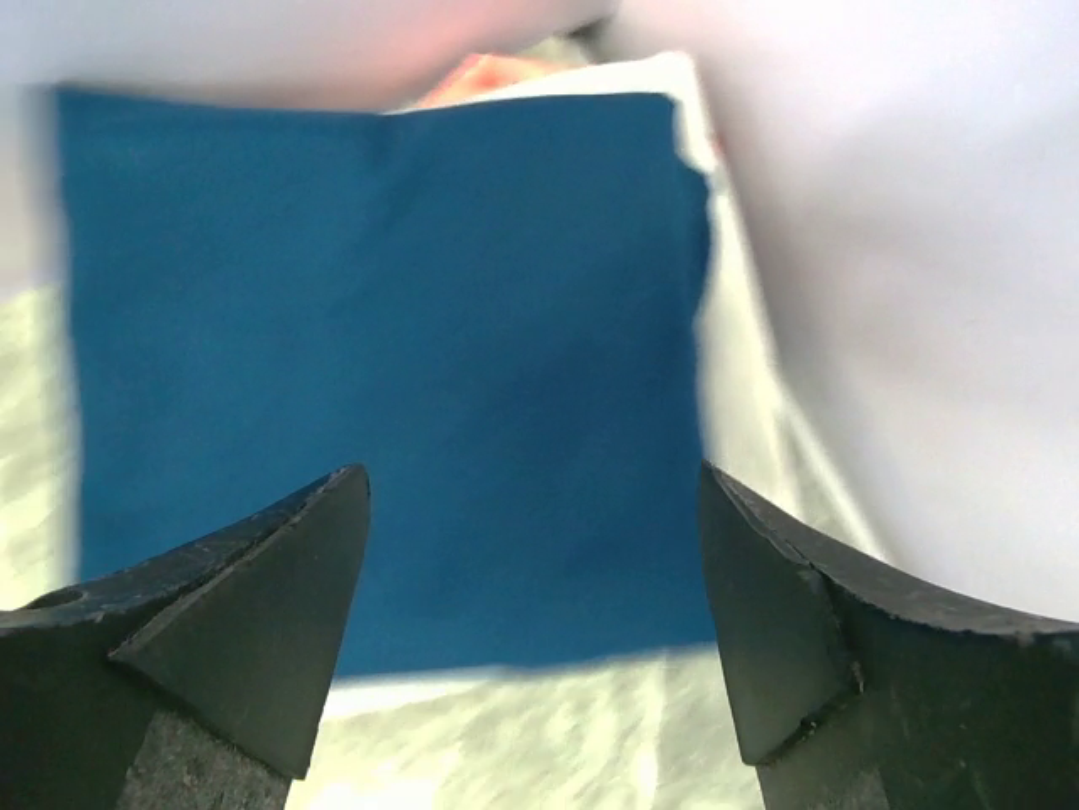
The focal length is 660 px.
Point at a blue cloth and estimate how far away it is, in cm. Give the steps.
Pixel: (444, 299)
Endpoints: (78, 383), (694, 378)
Span in pixels = sqrt((694 - 78)^2 + (383 - 378)^2) = 616 px
Actual span: about 21.5 cm
Distance from the camera = focal length * actual span / span in pixels = 660 * 21.5 / 616 = 23.0 cm
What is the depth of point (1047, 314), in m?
0.22
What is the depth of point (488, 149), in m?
0.25
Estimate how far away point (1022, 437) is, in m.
0.25
